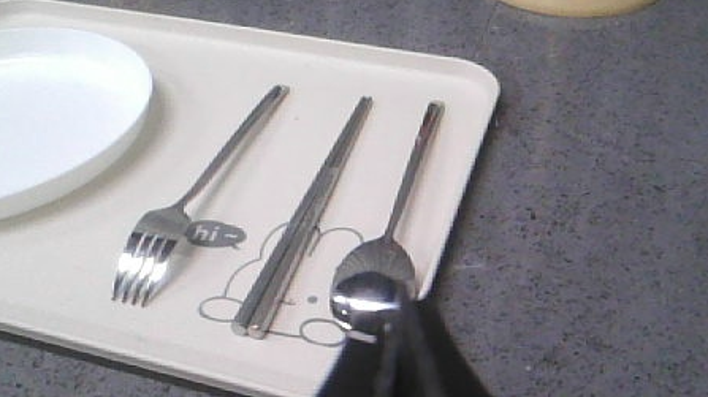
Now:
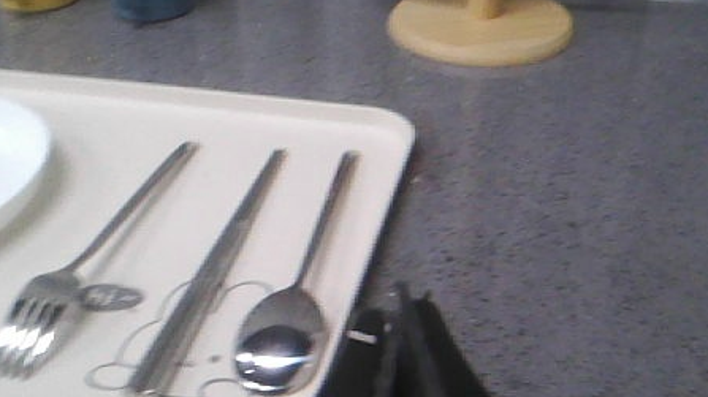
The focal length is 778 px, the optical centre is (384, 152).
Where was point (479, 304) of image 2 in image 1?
[563, 263]
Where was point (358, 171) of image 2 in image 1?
[444, 123]
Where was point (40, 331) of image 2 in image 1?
[154, 262]
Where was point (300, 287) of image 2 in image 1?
[389, 236]
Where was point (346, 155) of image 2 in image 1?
[431, 106]
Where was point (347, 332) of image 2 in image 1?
[436, 283]
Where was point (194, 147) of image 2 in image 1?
[284, 91]
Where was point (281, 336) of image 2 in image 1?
[373, 282]
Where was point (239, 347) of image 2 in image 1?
[335, 290]
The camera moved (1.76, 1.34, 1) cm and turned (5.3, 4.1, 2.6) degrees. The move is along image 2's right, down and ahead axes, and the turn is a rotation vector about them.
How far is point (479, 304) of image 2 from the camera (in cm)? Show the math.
Match in image 1: (563, 263)
Lens distortion: small
Corrected for the turn = (563, 263) rotated by (-5.3, -4.1, -2.6) degrees = (514, 328)
Shift in x = 514 − 479 = 35 px
Pixels from centre = 514 − 384 = 130 px
Depth = (focal length × move right − pixels from centre × move ahead) ÷ shift = (778 × 1.76 − 130 × 1) ÷ 35 = (1369.28 − 130) ÷ 35 = 1239.28 ÷ 35 = 35.4 cm
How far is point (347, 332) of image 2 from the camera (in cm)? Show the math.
Match in image 1: (436, 283)
Lens distortion: small
Corrected for the turn = (436, 283) rotated by (-5.3, -4.1, -2.6) degrees = (388, 357)
Shift in x = 388 − 347 = 41 px
Pixels from centre = 388 − 384 = 4 px
Depth = (focal length × move right − pixels from centre × move ahead) ÷ shift = (778 × 1.76 − 4 × 1) ÷ 41 = (1369.28 − 4) ÷ 41 = 1365.28 ÷ 41 = 33.3 cm
